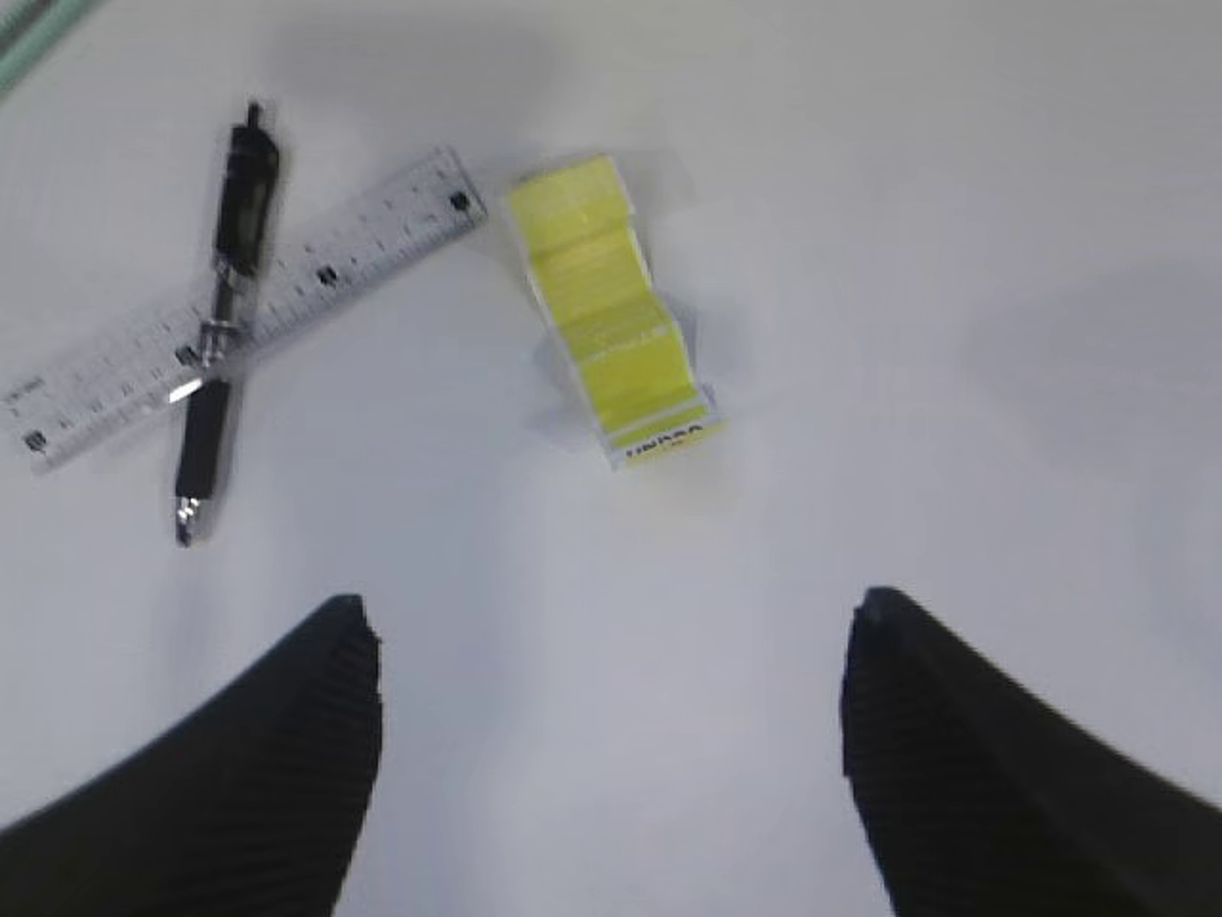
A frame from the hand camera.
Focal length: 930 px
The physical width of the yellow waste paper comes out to 3.6 centimetres.
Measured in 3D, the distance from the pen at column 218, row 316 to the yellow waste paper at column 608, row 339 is 12.5 centimetres.
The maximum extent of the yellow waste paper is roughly 9.6 centimetres.
